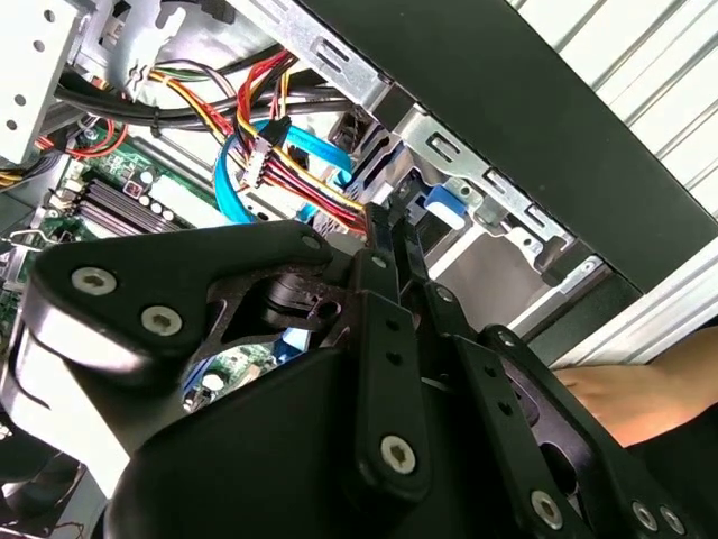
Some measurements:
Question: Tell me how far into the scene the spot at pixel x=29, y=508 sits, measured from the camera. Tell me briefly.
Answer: Its depth is about 31.5 centimetres.

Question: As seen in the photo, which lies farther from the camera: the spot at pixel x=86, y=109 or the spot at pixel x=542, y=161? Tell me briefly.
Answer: The spot at pixel x=86, y=109 is further away.

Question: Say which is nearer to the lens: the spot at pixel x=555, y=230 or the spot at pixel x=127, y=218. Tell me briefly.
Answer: The spot at pixel x=555, y=230 is the nearer one.

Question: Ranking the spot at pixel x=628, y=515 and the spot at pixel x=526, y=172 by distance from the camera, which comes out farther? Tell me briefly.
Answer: The spot at pixel x=526, y=172 is further away.

